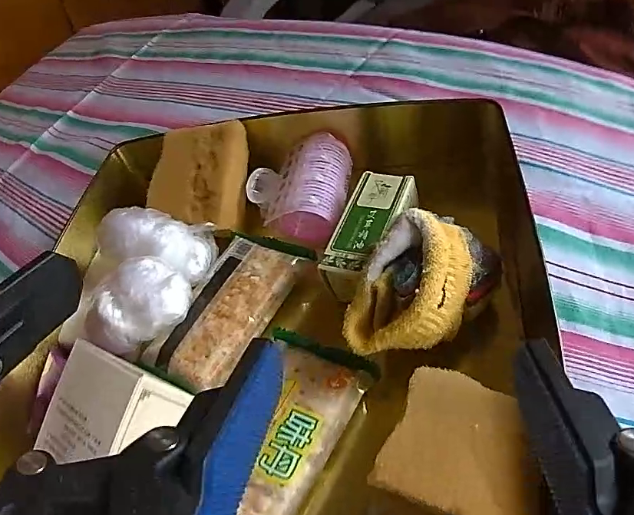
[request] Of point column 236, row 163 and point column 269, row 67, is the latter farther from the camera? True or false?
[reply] True.
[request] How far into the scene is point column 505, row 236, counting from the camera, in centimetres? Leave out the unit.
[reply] 25.8
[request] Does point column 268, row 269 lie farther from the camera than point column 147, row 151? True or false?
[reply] False.
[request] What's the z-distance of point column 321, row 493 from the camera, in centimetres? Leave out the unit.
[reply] 20.3
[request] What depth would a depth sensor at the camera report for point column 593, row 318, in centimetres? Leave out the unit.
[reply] 21.8
